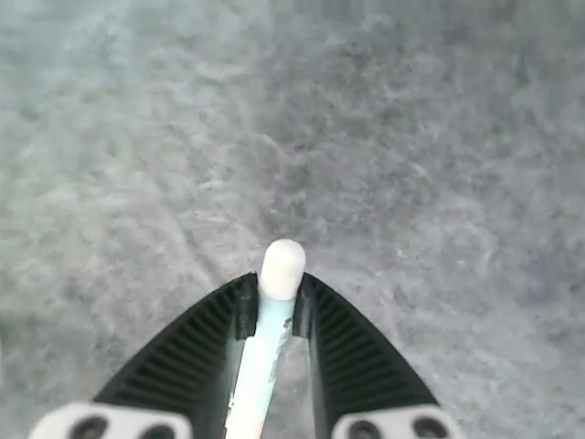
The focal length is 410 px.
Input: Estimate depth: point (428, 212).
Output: Approximately 13.5 cm.
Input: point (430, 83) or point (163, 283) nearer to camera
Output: Point (430, 83) is nearer.
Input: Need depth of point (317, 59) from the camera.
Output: It's about 12.6 cm away.
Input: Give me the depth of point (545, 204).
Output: That's 12.9 cm.
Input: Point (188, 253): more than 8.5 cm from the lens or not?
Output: Yes
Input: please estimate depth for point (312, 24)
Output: Maybe 12.3 cm.
